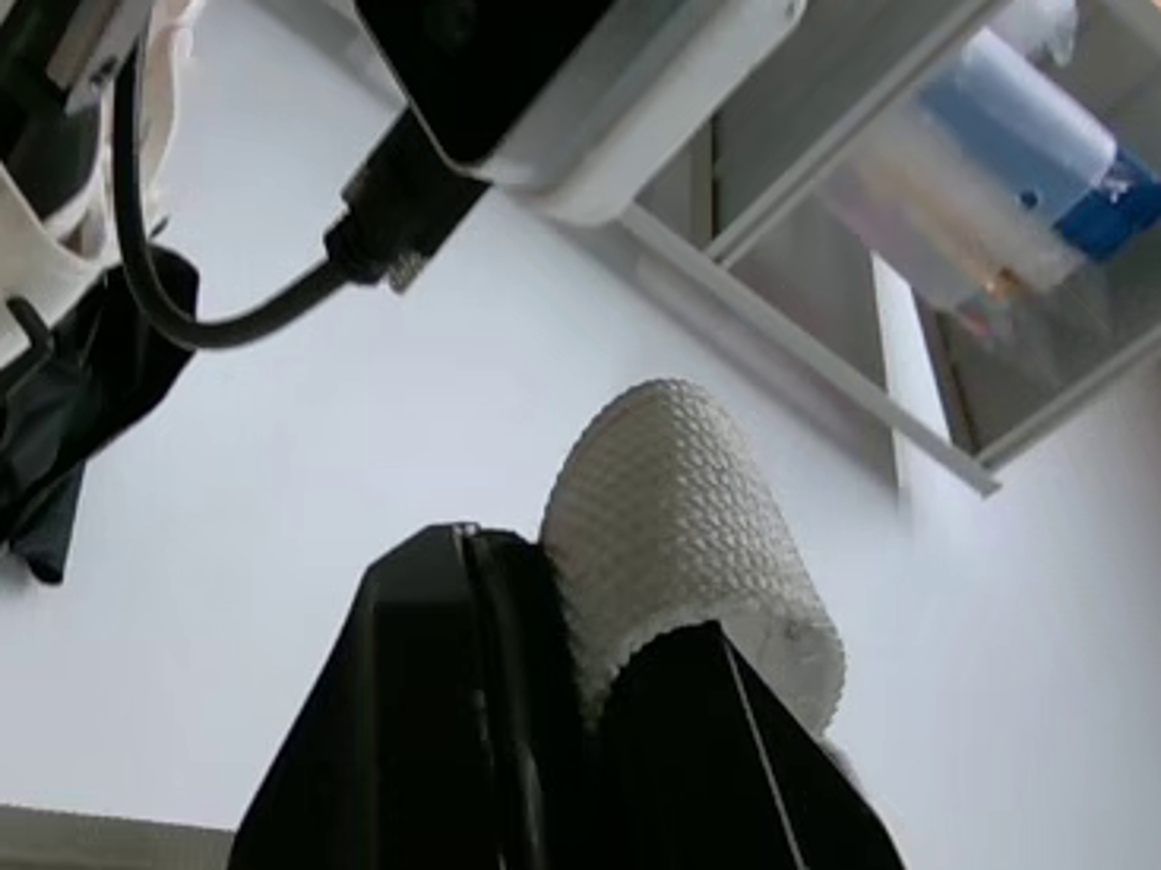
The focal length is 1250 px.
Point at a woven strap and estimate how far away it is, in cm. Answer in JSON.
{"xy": [688, 548], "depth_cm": 7.9}
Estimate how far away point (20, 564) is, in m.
0.92
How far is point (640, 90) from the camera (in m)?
0.16
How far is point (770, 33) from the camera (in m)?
0.16
